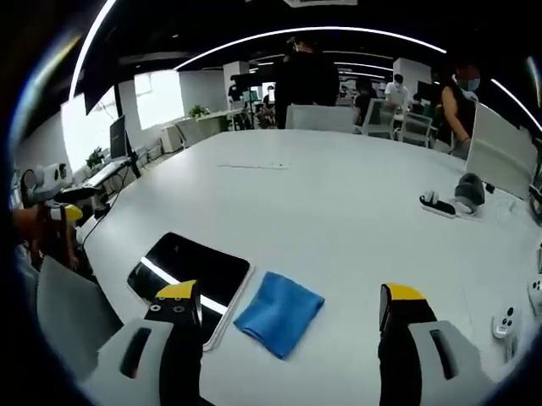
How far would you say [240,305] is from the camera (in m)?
0.21

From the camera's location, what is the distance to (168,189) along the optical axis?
0.53 meters

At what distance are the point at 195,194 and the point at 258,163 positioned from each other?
0.26 metres

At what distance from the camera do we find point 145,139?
134.12 inches

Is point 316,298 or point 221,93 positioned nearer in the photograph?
point 316,298

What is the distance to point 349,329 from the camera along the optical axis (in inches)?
6.88

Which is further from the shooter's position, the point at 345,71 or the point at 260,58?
the point at 260,58

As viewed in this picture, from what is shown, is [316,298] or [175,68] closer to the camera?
[316,298]

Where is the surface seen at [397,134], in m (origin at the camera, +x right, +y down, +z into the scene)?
(1.905, -1.145, 2.267)

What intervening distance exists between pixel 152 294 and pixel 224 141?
979 millimetres

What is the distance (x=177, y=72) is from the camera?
353.0cm

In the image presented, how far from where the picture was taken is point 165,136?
362.7cm

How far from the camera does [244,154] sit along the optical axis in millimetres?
750

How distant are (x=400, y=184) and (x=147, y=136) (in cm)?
516.5

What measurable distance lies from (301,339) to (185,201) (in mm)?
442

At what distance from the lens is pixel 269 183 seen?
19.70 inches

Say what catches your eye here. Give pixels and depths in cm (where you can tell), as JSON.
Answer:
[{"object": "mirror", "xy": [186, 272]}, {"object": "cloth", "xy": [279, 313], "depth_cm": 19.1}]

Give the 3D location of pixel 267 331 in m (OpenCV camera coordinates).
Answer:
(-0.015, 0.145, 0.168)
